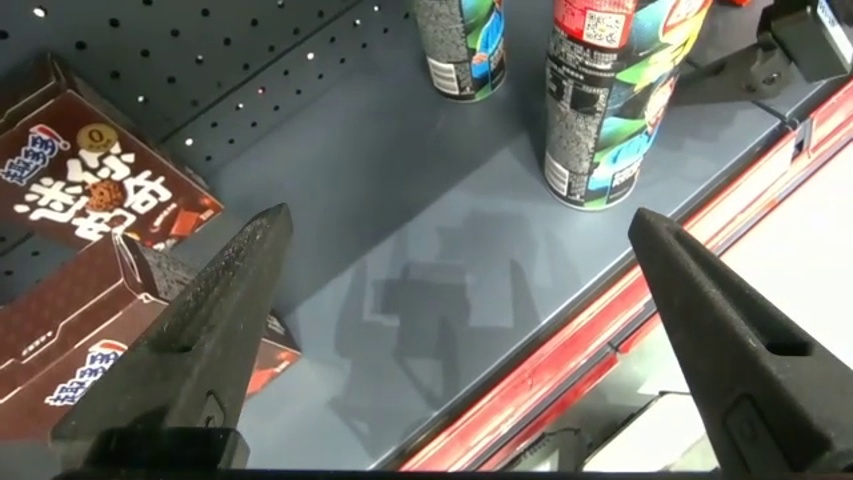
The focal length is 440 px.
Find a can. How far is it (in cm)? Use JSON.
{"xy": [460, 24], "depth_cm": 29.9}
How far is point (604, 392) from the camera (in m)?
1.025
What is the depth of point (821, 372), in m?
0.074
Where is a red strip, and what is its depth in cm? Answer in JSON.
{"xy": [531, 382], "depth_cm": 29.6}
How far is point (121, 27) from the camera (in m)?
0.279
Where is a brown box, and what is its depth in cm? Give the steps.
Location: (89, 186)
Endpoints: (37, 231), (129, 124)
Apparent size = √((129 − 37)² + (231 − 124)²) = 141 px
Actual size ≈ 9.3 cm
Depth = focal length × actual size ÷ apparent size = 440 × 9.3 ÷ 141 = 29.0 cm
